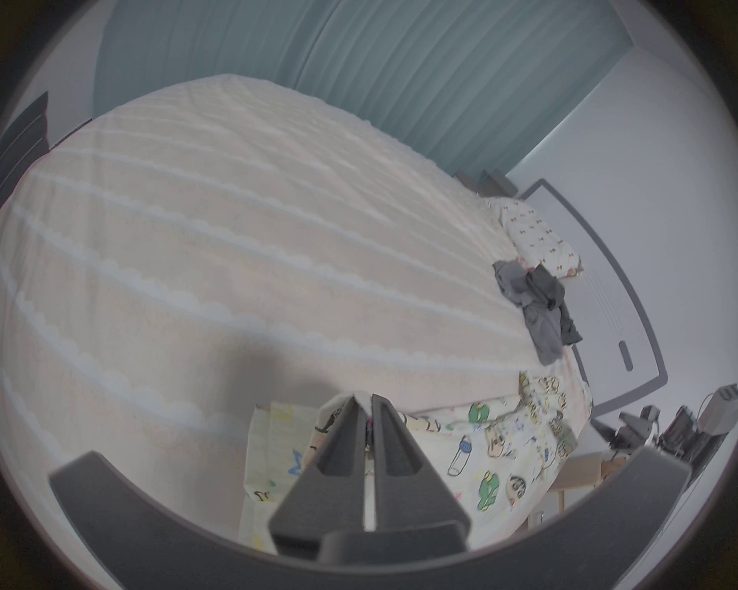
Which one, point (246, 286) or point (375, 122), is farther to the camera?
point (375, 122)

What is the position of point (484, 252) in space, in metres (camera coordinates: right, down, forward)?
(0.353, -0.128, 0.541)

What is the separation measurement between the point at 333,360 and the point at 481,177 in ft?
6.394

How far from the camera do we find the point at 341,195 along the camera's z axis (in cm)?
30.2

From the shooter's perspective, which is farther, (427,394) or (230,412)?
(427,394)

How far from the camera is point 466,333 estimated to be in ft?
0.927

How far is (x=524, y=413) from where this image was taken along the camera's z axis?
225mm

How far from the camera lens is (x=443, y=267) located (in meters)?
0.347

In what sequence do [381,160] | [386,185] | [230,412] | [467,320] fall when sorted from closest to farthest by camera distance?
[230,412]
[467,320]
[386,185]
[381,160]

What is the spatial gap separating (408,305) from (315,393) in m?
0.152

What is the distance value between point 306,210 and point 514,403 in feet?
1.421

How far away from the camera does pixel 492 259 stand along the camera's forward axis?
21.95 inches

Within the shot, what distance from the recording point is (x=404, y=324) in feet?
0.749

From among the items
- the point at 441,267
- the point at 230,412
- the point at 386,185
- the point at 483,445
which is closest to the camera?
the point at 230,412

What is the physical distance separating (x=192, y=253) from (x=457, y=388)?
31.8cm

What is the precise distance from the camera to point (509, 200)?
1.051 meters

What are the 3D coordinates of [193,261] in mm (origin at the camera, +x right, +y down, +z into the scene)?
(-153, -30, 140)

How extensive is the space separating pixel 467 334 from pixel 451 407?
125 millimetres

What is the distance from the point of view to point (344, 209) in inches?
11.21

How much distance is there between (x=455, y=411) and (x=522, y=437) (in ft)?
0.425

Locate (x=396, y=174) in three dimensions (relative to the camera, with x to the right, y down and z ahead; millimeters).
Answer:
(79, -329, 492)

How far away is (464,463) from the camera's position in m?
0.135

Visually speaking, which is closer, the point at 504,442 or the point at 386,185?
the point at 504,442
